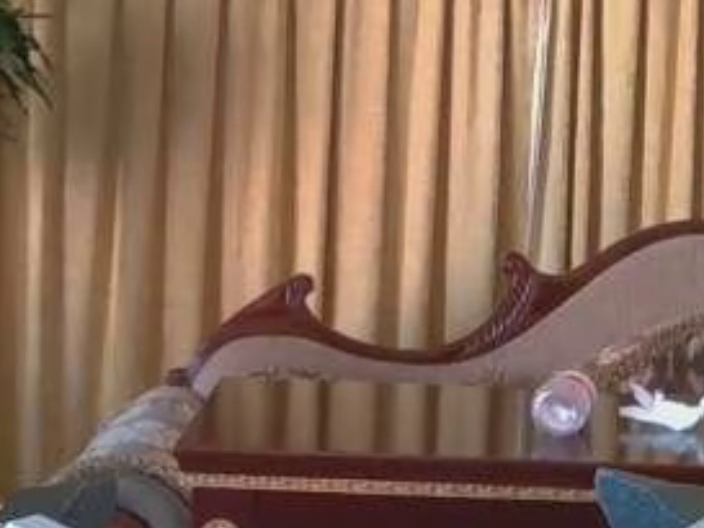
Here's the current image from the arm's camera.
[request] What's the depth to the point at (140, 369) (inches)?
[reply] Along the camera's viewing axis, the point at (140, 369) is 126.6 in out.
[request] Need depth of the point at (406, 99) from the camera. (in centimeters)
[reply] From the viewpoint of this photo, the point at (406, 99) is 320.6 cm away.
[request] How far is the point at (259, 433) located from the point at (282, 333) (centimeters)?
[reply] Going straight from the point at (259, 433) to the point at (282, 333) covers 149.8 cm.
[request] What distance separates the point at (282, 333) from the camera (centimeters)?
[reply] In camera coordinates, the point at (282, 333) has a depth of 265.3 cm.
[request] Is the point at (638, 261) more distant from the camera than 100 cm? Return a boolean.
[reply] True
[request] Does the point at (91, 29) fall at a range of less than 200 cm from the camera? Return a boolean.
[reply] False
